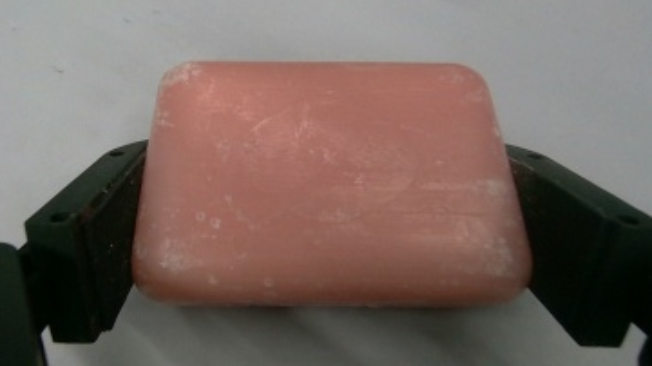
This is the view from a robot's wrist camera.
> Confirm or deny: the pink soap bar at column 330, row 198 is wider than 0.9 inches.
Yep
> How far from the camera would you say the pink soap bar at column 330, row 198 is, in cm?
About 7.0 centimeters from the camera.
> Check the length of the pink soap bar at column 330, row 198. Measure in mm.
My estimate is 69 millimeters.
